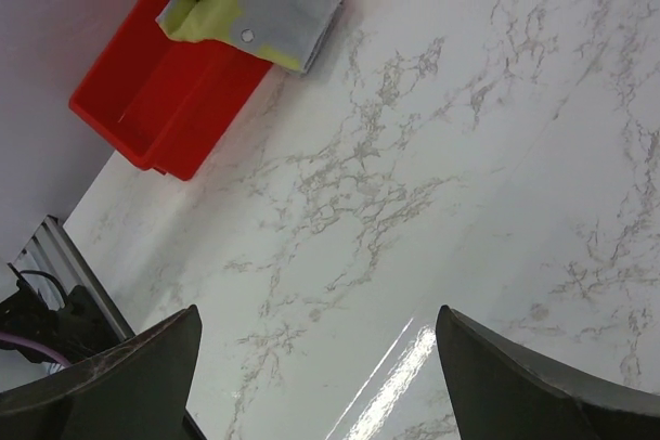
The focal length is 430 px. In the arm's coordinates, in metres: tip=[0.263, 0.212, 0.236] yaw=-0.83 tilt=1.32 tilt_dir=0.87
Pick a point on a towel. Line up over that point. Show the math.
Towel: pixel (284, 33)
Spot straight below the gripper: (452, 390)
Offset right in the image ≈ -0.122 m
Offset up in the image ≈ 0.397 m
Image right, in the arm's axes = (cos(yaw), sin(yaw)) = (cos(-0.83), sin(-0.83)) = (0.675, -0.738)
Image up, in the arm's axes = (-sin(yaw), cos(yaw)) = (0.738, 0.675)
Move = offset right × image right + offset up × image up = -0.122 × (0.675, -0.738) + 0.397 × (0.738, 0.675) = (0.211, 0.358) m
New position = tip + move = (0.263, 0.212) + (0.211, 0.358) = (0.474, 0.570) m
Distance to move = √(0.211² + 0.358²) = 0.416 m
Lined up before moving (within 0.02 m)? 0.416 ≥ 0.02, so no
